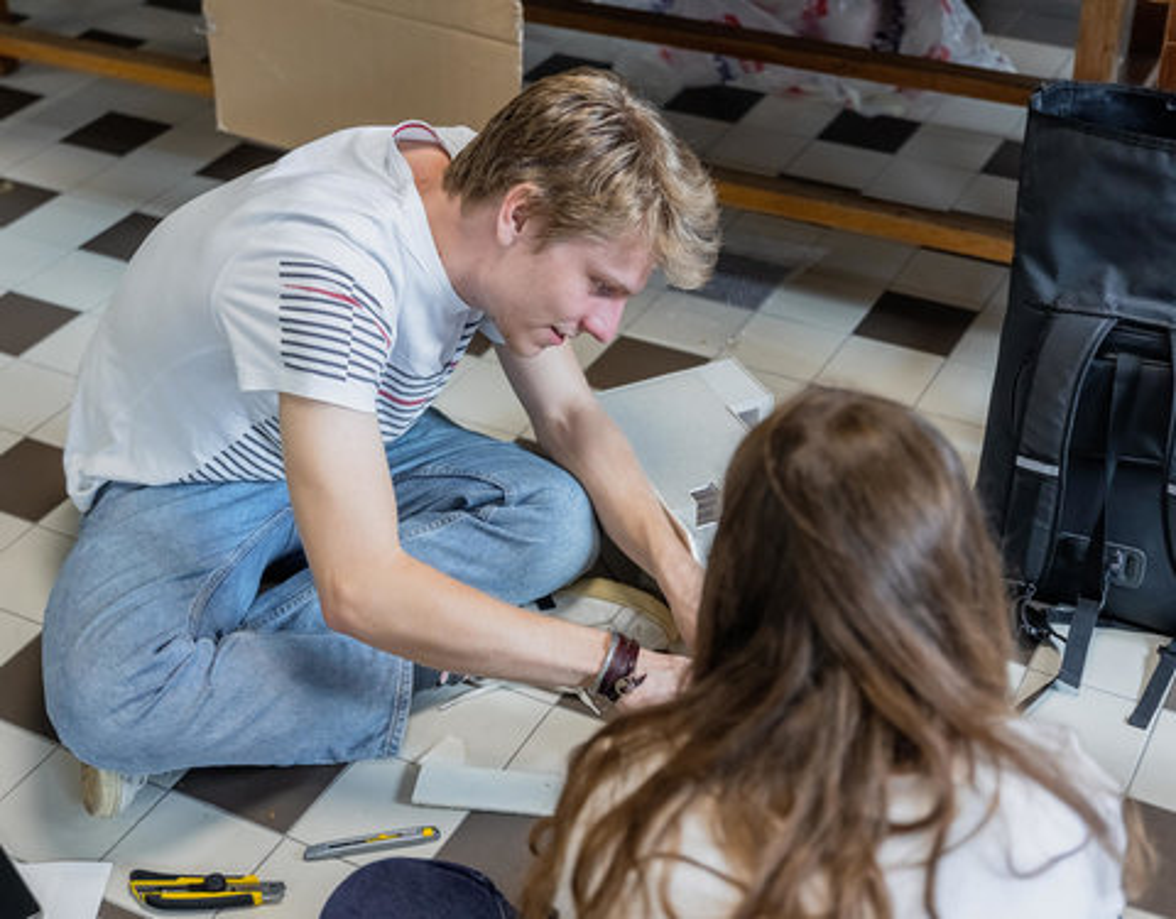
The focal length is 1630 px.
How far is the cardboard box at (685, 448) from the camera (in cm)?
218.8
